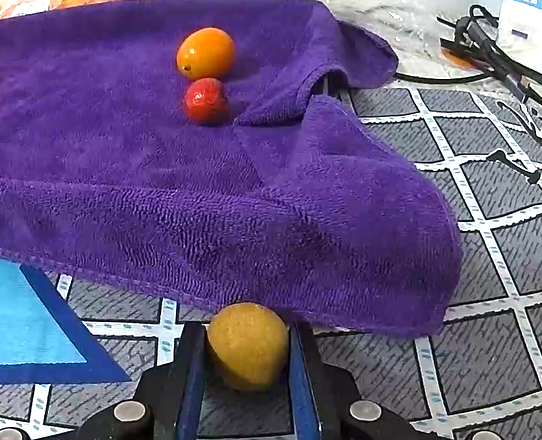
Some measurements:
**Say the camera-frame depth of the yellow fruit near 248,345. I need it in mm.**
From where the picture was taken, the yellow fruit near 248,345 is about 103 millimetres away.

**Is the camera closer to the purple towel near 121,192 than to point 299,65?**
Yes

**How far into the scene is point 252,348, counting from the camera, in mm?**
The distance between the lens and point 252,348 is 103 millimetres.

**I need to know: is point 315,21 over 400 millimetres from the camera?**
No

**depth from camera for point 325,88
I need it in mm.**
Point 325,88 sits 174 millimetres from the camera.

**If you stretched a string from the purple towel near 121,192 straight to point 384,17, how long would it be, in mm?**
Taking depth into account, the purple towel near 121,192 and point 384,17 are 283 millimetres apart.

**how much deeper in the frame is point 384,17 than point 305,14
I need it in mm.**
How much farther point 384,17 is than point 305,14 from the camera: 59 millimetres.

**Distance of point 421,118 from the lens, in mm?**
Along the camera's viewing axis, point 421,118 is 209 millimetres out.

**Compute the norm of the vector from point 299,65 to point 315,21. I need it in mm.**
The estimated distance from point 315,21 to point 299,65 is 48 millimetres.

